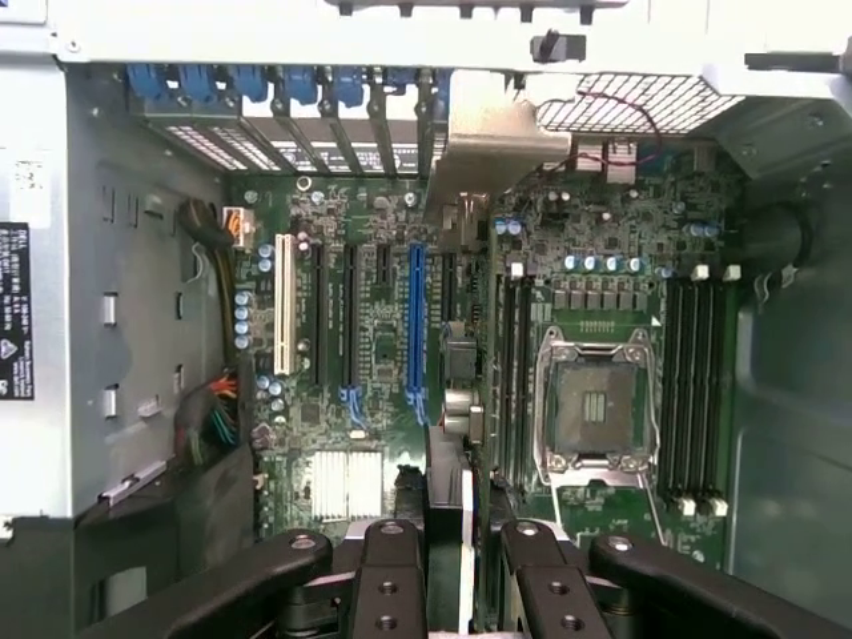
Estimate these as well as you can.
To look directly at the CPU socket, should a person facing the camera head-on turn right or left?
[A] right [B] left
B
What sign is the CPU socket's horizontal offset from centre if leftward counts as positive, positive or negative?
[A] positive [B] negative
B
